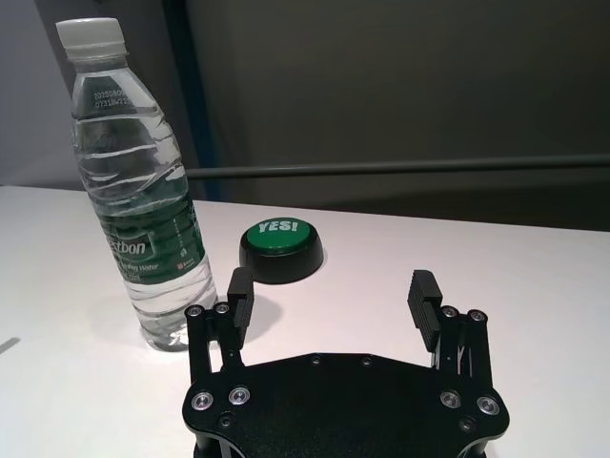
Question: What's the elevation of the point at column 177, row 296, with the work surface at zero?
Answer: Around 2.0 inches.

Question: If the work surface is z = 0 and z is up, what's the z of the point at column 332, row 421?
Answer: Around 4.9 inches.

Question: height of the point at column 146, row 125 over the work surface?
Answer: Around 6.7 inches.

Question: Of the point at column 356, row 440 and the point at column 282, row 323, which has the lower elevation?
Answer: The point at column 282, row 323.

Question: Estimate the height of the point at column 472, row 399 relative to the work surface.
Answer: Around 4.8 inches.

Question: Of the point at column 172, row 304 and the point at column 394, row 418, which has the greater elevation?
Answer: The point at column 394, row 418.

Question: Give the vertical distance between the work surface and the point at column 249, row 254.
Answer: Around 1.0 inches.

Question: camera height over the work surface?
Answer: Around 8.5 inches.

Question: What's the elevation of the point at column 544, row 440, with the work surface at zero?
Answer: Around 0.0 inches.

